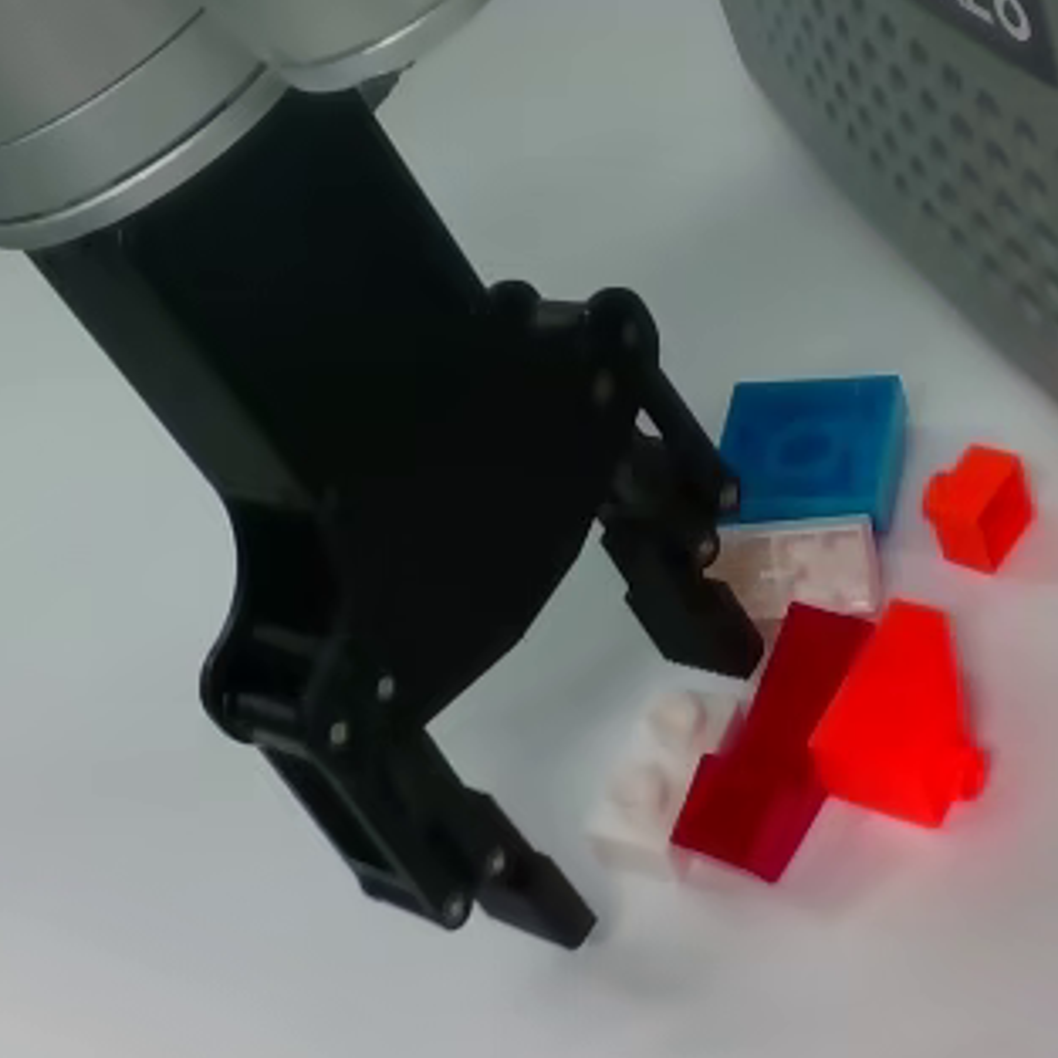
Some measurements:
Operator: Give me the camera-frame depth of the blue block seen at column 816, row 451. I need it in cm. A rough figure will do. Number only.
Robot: 38
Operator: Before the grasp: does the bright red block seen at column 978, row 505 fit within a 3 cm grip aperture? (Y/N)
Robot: Y.
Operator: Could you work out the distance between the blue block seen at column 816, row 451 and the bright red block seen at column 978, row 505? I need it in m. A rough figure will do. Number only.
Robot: 0.04
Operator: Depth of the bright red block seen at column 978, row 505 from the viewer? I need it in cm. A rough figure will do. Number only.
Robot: 35
